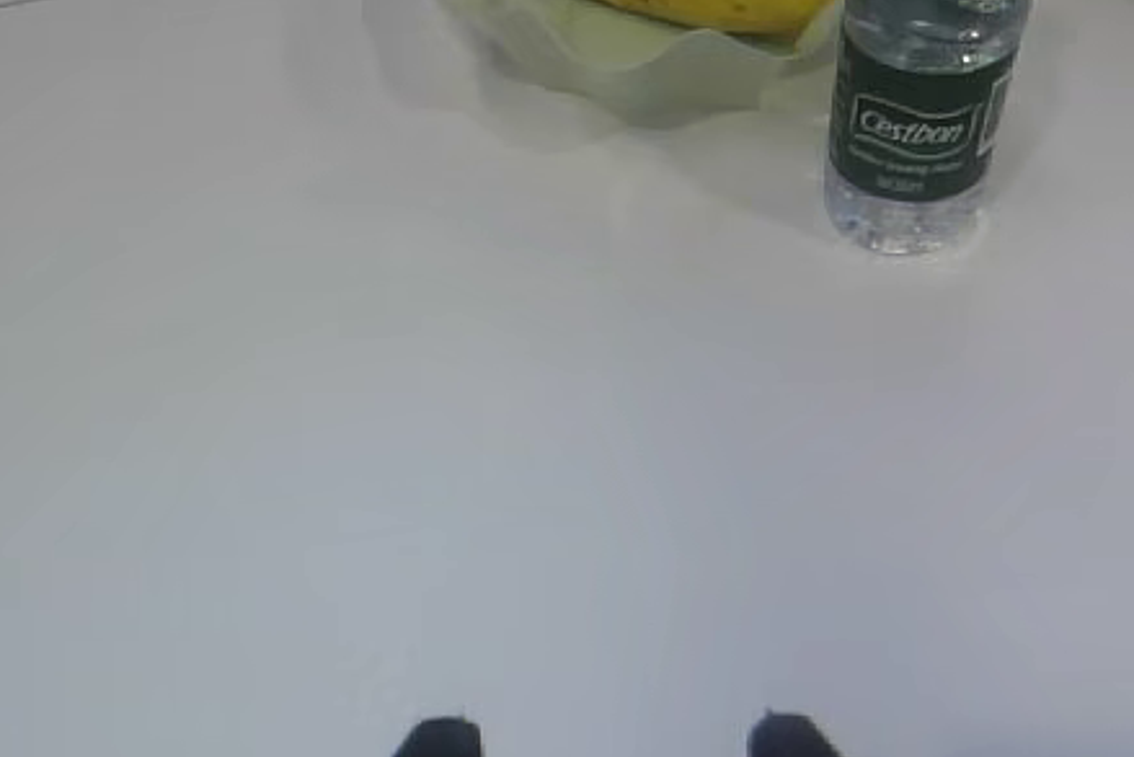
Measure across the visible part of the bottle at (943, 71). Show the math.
Real span ≈ 5.8 cm
Edges: (840, 51), (1009, 85)
Span in pixels = √((1009 − 840)² + (85 − 51)²) = 172 px
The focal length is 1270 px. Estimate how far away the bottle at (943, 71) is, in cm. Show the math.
Distance = focal length × real span ÷ span in pixels = 1270 × 5.8 ÷ 172 = 42.8 cm
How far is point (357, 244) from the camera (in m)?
0.505
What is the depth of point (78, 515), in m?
0.429
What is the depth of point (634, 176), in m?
0.521
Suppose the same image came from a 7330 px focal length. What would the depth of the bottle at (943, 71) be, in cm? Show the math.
Distance = focal length × real span ÷ span in pixels = 7330 × 5.8 ÷ 172 = 247.2 cm
